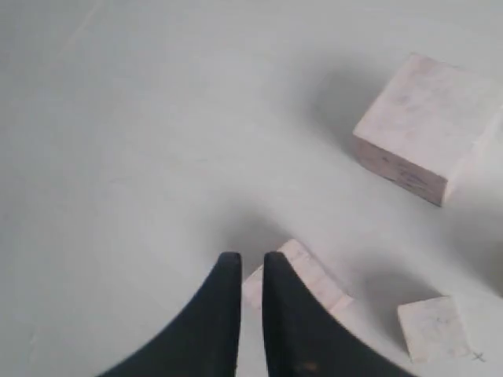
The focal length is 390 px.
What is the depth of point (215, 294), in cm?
9.0
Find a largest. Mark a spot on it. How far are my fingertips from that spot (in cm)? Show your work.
Where the fingertips would meet: pixel (248, 276), depth ≈ 12.0 cm
Largest: pixel (428, 137), depth ≈ 28.3 cm
Forward = object depth − fingertip depth = 28.3 − 12.0 = 16.3 cm
Right of the fingertips ≈ 13.0 cm
Down from the fingertips ≈ -5.8 cm
Total distance = √(forward² + right² + down²) = √(16.3² + 13.0² + (-5.8)²) = 21.6 cm
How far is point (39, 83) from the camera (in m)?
0.588
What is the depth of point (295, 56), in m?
0.433
